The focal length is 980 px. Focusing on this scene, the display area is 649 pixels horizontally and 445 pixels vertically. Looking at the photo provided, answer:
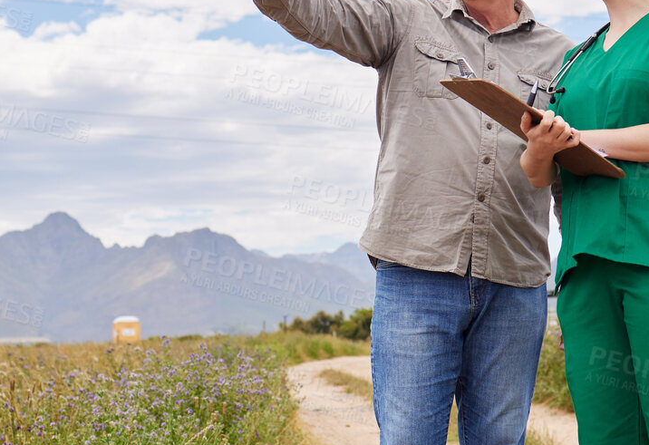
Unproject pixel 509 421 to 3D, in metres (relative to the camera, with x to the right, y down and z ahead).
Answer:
(0.66, 0.71, 3.49)

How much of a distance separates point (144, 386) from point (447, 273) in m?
3.76

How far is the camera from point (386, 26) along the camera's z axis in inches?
141

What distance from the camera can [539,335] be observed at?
11.7ft

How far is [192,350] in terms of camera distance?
1037cm

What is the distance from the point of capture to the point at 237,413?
7.02m

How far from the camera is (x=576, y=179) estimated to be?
123 inches

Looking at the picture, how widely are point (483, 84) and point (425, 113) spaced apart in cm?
74

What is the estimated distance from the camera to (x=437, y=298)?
340 cm

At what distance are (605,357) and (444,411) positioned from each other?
0.67 m

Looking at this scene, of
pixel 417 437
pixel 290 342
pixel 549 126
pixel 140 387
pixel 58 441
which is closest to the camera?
pixel 549 126

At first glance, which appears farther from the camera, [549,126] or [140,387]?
[140,387]

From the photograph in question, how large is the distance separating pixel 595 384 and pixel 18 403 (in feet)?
12.9

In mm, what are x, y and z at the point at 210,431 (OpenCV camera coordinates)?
(-722, 1329, 6117)

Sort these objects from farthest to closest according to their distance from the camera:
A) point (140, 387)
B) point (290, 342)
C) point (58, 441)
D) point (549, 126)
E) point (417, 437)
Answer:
1. point (290, 342)
2. point (140, 387)
3. point (58, 441)
4. point (417, 437)
5. point (549, 126)

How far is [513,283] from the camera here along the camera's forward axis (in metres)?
3.48

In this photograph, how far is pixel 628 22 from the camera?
124 inches

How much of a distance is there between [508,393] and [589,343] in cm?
55

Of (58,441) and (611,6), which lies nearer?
(611,6)

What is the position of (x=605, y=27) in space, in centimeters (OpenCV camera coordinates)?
(90, -62, 326)

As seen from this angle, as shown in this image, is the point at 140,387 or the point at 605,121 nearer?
the point at 605,121

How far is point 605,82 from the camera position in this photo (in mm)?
3086

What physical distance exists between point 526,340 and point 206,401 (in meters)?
3.64
